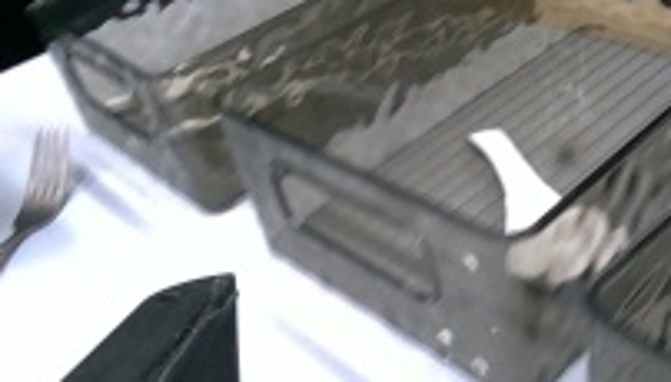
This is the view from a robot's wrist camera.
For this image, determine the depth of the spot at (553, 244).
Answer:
7.9 inches
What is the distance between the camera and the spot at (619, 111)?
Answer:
14.2 inches
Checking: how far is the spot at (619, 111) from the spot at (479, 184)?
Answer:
3.5 inches
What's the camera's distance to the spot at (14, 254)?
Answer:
14.8 inches
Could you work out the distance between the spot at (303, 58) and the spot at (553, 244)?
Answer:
6.0 inches
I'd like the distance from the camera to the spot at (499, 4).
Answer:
15.3 inches
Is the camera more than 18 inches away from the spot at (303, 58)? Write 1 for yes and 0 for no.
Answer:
0
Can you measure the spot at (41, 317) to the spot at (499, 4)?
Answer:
10.8 inches
